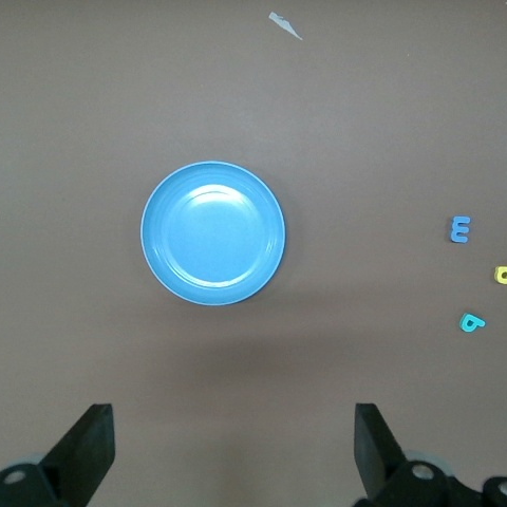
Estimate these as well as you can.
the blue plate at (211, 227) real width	19.6 centimetres.
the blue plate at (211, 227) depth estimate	57.7 centimetres.
